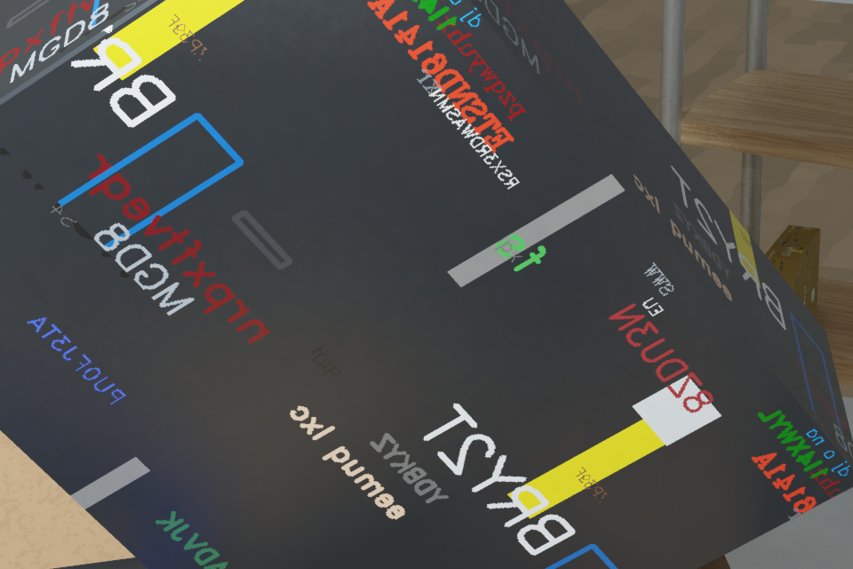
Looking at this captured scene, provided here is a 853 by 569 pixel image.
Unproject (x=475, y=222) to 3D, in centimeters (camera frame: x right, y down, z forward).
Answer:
(1.1, -1.3, 55.4)

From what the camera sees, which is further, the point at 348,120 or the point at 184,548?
the point at 184,548

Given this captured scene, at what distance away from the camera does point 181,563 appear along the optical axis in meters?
0.609

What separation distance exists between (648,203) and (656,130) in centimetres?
4.4

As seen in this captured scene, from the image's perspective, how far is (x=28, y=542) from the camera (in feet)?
2.581

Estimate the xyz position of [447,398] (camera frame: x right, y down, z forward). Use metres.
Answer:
(0.005, 0.026, 0.582)

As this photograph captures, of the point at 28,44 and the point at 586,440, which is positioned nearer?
the point at 28,44

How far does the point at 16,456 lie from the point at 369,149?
0.271 m

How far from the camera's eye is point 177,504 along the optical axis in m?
0.599

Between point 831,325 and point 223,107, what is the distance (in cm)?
158.1

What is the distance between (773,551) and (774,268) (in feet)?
1.025

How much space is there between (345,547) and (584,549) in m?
0.056

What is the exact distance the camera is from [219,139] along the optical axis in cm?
54.0

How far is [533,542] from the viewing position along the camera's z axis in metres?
0.608

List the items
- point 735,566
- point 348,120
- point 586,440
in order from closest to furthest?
point 348,120, point 586,440, point 735,566

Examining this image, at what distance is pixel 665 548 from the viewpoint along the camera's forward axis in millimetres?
610

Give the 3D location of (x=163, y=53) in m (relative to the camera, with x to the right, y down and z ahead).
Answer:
(-0.054, -0.047, 0.528)

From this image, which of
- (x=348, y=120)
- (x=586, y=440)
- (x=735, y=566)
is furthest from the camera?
(x=735, y=566)

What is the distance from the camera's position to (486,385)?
0.580m

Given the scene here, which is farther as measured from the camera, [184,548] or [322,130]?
[184,548]

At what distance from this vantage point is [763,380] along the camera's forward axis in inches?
22.88

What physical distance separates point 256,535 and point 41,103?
126 mm

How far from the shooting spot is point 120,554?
0.791 meters
